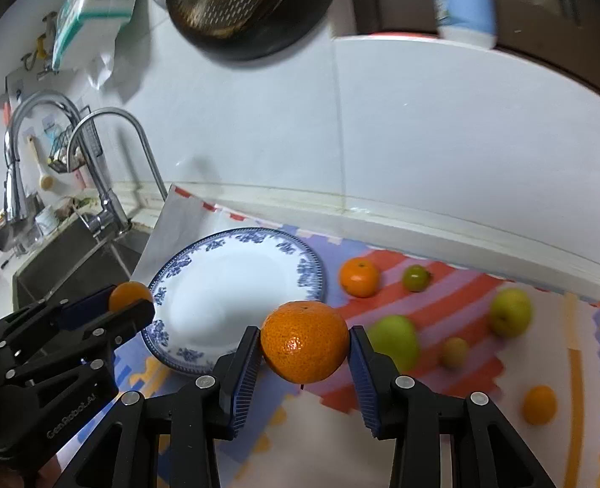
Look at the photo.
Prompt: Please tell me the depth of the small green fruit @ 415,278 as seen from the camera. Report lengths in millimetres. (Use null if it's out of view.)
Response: 247 millimetres

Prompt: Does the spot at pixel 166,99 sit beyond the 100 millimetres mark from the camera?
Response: yes

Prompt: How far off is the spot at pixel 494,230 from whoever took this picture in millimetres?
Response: 231 millimetres

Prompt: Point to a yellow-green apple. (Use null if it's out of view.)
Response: 509,312

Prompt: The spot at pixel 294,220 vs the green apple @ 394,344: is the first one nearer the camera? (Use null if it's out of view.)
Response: no

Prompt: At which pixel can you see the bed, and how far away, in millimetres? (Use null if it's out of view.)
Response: null

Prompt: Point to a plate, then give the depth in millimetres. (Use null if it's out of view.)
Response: 233,242, 356 millimetres

